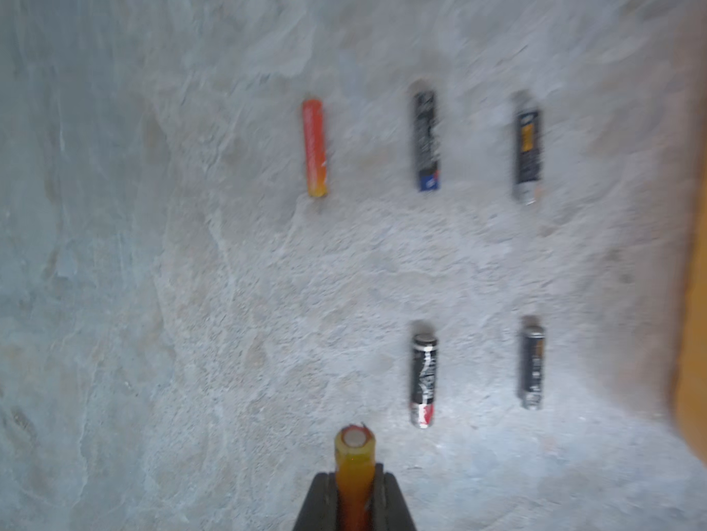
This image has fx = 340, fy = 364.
1. If I drew a straight line from the surface at [484, 235] to the orange battery at [354, 455], how long would it be (mm)?
129 millimeters
2. Based on this photo, what's the distance between the surface at [287, 180] and the surface at [605, 87] (mm)?
155 millimeters
3. The orange battery at [354, 455] vs the surface at [368, 186], which is nearer the lens?
the orange battery at [354, 455]
4. Estimate, in the real 3D scene, the distance from the surface at [178, 462] to the surface at [38, 444]. In mm, please.
110 millimeters
5. What's the camera depth reading for the surface at [38, 444] (mm)?
245 millimeters
